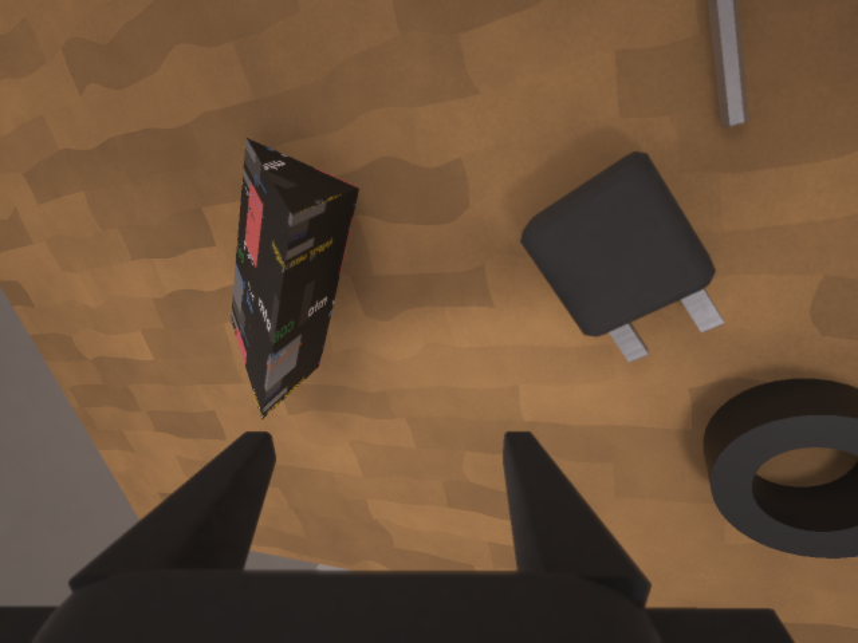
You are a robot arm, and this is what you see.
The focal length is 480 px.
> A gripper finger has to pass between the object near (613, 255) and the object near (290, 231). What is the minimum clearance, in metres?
0.062 metres
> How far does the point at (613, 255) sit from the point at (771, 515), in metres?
0.101 metres
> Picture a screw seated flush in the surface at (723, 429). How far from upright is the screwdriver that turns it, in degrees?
90°
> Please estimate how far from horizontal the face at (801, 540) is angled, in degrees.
0°
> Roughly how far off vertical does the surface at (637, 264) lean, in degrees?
90°
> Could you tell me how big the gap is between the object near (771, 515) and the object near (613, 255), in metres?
0.031 metres
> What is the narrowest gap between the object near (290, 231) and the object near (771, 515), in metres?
0.143 metres
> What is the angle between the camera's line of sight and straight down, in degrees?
34°
